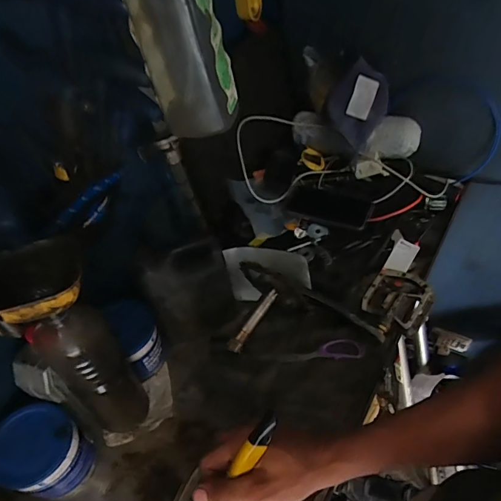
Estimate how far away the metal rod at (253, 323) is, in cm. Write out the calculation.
Edge pixels: (274, 289), (230, 351)
Actual size ≈ 12.0 cm
Apparent size = √((274 - 230)² + (351 - 289)²) = 76 px
Focal length ≈ 420 px
Distance = focal length · actual size / apparent size = 420 · 12.0 / 76 = 66.3 cm
